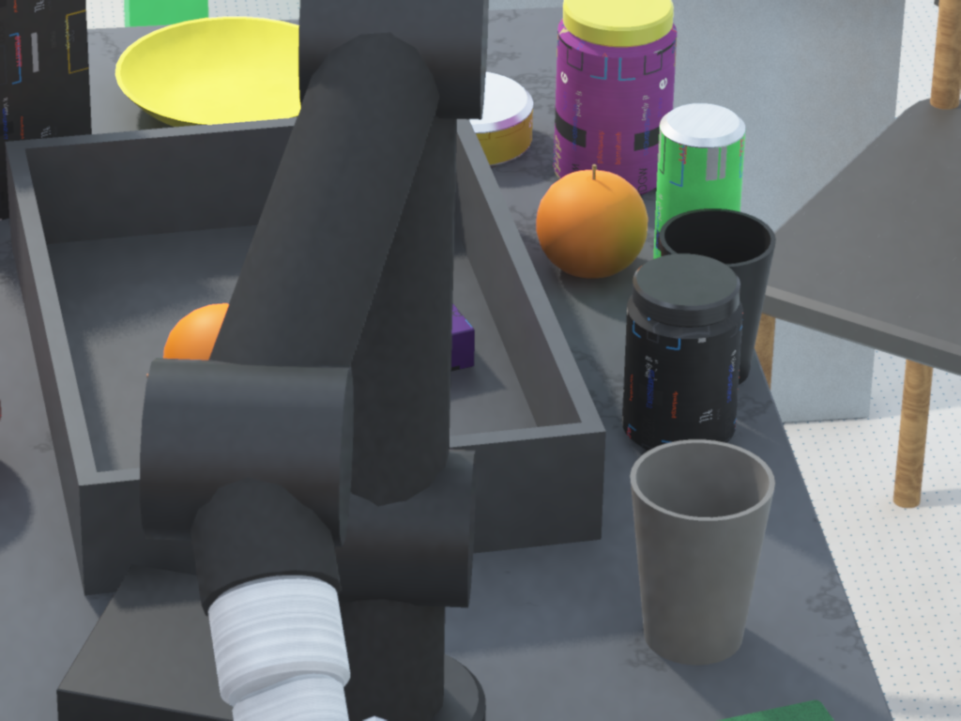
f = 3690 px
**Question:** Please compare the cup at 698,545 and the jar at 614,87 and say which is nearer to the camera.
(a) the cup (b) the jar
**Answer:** (a)

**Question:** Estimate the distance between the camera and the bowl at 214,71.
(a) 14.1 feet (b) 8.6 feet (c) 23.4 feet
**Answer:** (b)

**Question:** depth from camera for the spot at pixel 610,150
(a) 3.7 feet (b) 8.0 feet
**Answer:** (b)

